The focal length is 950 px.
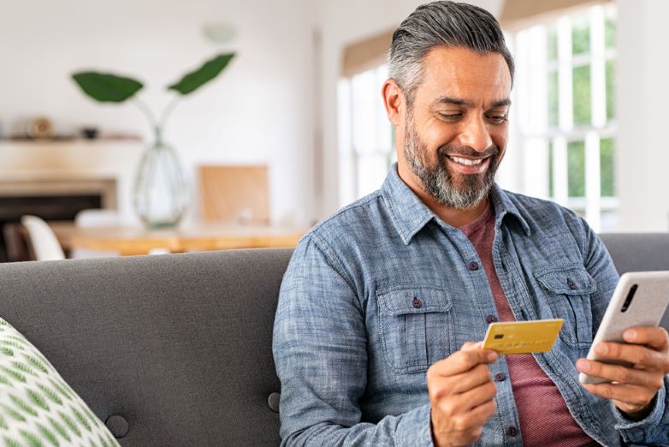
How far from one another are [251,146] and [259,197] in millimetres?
521

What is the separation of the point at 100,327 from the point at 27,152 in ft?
26.0

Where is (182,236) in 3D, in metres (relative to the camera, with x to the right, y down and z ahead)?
(-0.65, 0.06, 4.12)

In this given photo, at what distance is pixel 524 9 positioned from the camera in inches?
239

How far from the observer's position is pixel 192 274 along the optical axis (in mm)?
1603

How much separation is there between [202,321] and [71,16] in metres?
8.10

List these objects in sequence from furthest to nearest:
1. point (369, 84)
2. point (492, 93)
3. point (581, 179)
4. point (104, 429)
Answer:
point (369, 84) > point (581, 179) > point (492, 93) > point (104, 429)

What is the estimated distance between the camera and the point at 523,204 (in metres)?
1.72

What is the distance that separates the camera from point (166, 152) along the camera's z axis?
4.70m

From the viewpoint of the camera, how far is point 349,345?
1.43 m

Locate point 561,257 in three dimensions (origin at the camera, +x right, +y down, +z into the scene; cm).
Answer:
(39, 6, 164)

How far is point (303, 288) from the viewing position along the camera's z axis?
4.84ft

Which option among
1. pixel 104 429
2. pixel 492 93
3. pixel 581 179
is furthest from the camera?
pixel 581 179

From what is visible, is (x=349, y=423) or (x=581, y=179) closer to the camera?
(x=349, y=423)

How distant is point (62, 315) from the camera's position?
146 cm

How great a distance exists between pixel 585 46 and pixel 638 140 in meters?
1.11

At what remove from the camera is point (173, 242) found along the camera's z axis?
406cm

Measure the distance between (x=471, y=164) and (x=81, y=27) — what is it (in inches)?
319

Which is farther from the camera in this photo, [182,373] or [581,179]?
[581,179]

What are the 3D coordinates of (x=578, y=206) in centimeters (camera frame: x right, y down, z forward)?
(159, -11, 616)

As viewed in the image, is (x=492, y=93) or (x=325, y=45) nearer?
(x=492, y=93)

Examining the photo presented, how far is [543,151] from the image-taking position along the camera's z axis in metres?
6.51

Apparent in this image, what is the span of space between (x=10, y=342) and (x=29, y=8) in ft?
27.1
